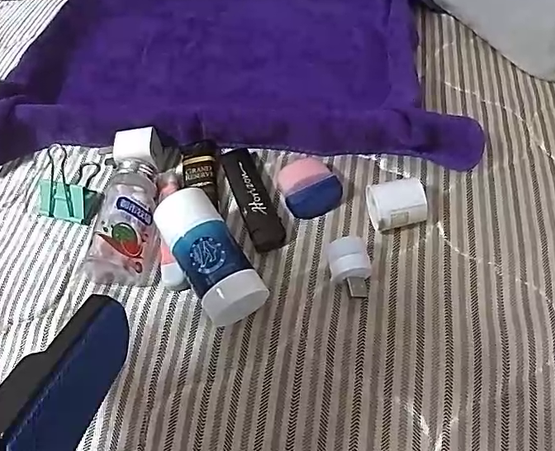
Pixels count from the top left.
Input: From this vantage point, how far off is the spot at pixel [461, 182]?
Output: around 32.5 cm
Input: I'd like to know the distance between the spot at pixel [492, 402] and the spot at pixel [503, 440].
Output: around 2.3 cm
Input: depth from camera for the spot at pixel [492, 402]
Output: around 24.5 cm
Input: what is distance of the spot at pixel [440, 388] to the camera
Output: around 25.4 cm
Input: Quick one: depth of the spot at pixel [234, 424]?
Output: around 25.8 cm
Input: the depth at the spot at pixel [503, 440]?
Output: around 23.3 cm
Input: In the actual world, the spot at pixel [440, 388] is how far from the spot at pixel [234, 424]?
Output: around 11.1 cm
